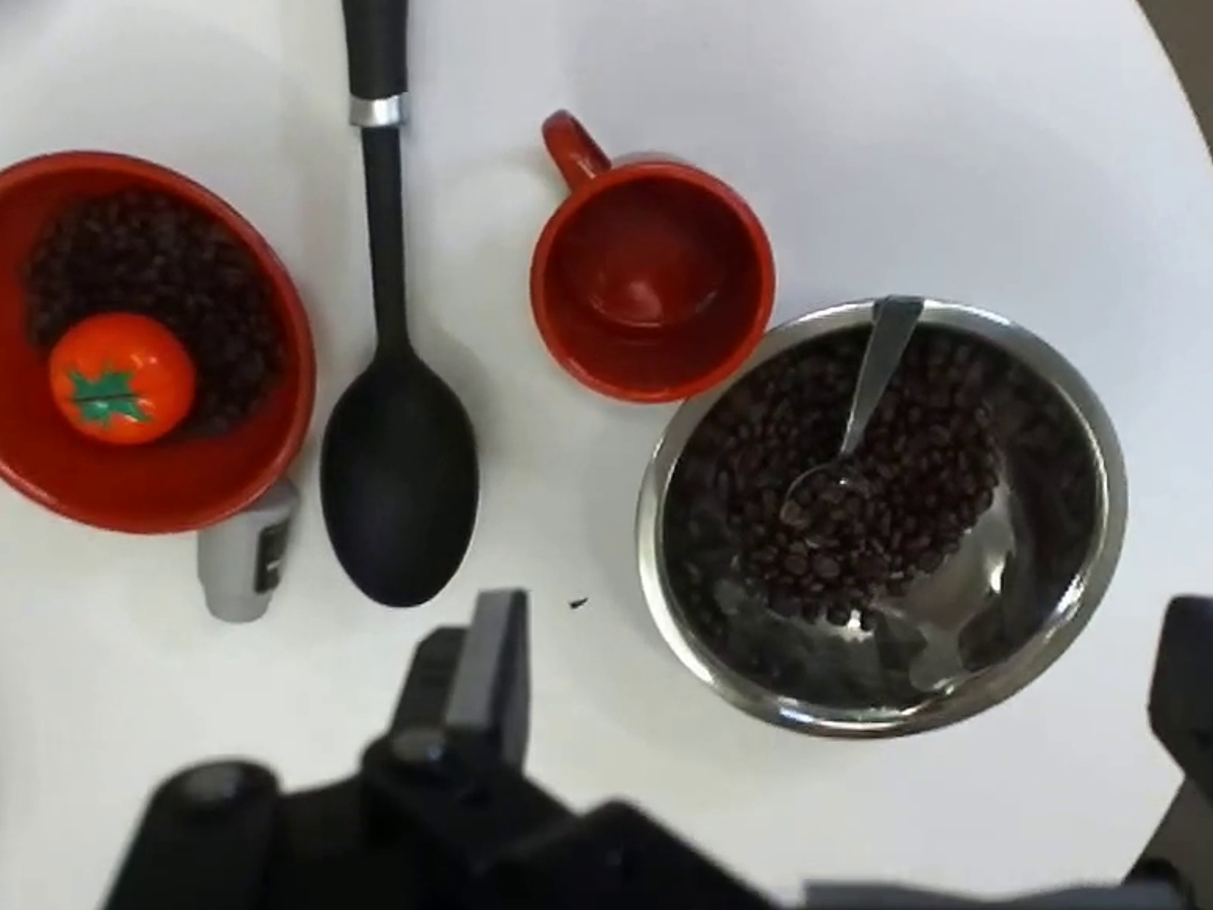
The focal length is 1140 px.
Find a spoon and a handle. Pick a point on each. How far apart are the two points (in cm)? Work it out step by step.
Spoon: at (895, 311), depth ≈ 47.8 cm
Handle: at (583, 163), depth ≈ 43.4 cm
Difference in the image plane ≈ 13.8 cm
Depth difference = 47.8 − 43.4 = 4.4 cm
Straight-line distance = √(difference in the image plane² + depth difference²) = √(13.8² + 4.4²) = 14.5 cm
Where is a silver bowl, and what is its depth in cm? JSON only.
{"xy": [951, 646], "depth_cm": 52.7}
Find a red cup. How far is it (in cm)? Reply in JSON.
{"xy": [653, 259], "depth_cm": 50.5}
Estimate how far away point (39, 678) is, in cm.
60.5
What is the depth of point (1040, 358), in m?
0.476
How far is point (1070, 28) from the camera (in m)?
0.466
